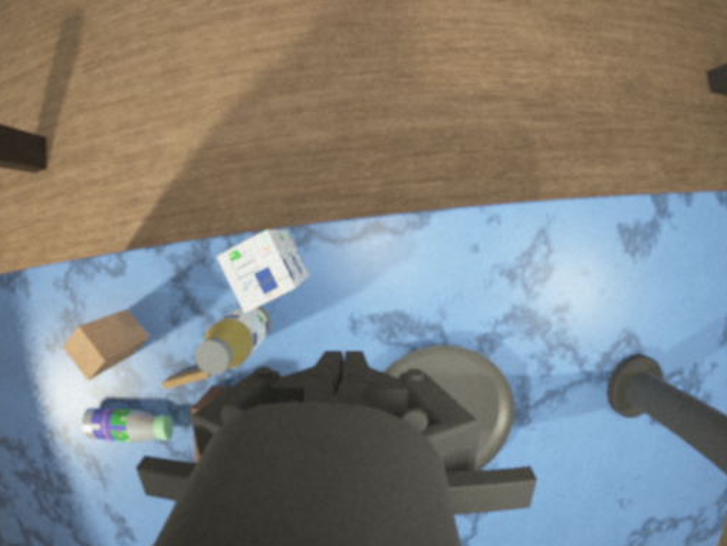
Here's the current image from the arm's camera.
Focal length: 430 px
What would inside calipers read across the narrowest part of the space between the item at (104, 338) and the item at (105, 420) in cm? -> 6.8
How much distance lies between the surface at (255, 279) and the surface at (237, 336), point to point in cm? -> 5.5
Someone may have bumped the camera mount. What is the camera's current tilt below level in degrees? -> 85
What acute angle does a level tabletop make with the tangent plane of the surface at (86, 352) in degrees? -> 1
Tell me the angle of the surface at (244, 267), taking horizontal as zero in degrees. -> 0
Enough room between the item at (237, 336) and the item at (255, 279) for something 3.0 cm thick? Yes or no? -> No
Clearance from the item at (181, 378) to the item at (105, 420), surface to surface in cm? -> 3.9
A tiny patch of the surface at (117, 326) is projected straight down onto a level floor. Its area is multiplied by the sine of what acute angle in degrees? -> 0
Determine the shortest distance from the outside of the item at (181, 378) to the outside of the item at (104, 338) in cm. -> 5.1
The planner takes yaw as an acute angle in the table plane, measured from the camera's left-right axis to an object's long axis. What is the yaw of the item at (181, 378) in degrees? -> 17
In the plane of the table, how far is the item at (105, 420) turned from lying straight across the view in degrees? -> 4
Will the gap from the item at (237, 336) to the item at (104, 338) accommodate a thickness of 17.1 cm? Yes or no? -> No
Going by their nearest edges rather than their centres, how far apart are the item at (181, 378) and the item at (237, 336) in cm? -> 4.9
